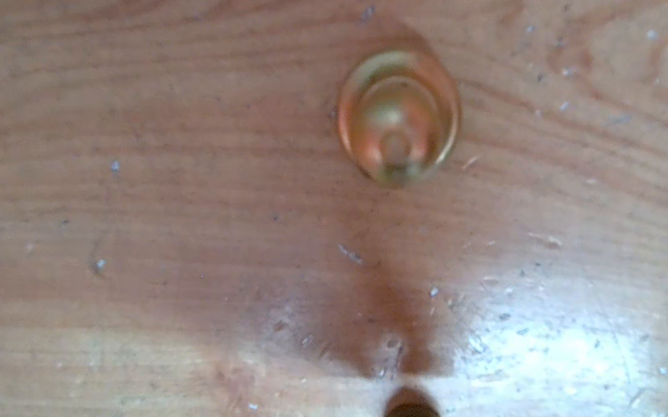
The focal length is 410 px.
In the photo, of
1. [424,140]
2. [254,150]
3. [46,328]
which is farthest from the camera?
[46,328]

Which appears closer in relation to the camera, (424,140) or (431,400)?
(424,140)

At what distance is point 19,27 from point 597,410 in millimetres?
160

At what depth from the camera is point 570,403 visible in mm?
102

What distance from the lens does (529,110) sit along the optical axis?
0.275 feet

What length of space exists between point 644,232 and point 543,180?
0.092 feet

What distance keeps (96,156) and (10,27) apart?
0.090 ft

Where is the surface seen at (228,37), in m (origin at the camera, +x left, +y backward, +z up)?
(0.021, -0.090, 0.033)

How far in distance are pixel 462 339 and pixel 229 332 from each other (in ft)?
0.197

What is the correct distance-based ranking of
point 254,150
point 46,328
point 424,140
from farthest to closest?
point 46,328 → point 254,150 → point 424,140

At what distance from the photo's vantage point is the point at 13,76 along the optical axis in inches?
3.94

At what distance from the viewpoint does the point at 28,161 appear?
0.105m

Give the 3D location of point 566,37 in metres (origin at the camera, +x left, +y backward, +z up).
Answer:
(-0.048, -0.079, 0.033)

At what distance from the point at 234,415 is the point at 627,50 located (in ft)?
0.419

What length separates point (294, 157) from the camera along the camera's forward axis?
0.312ft

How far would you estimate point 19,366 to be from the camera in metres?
0.123

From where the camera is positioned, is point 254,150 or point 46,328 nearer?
point 254,150

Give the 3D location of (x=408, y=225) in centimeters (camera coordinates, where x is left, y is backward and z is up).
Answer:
(-1.8, -9.5, -0.4)

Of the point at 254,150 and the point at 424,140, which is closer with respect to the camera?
the point at 424,140

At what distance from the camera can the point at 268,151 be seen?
0.096m

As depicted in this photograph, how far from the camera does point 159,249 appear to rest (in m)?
0.107

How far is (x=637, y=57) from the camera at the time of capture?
3.04 inches

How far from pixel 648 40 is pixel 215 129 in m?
0.093
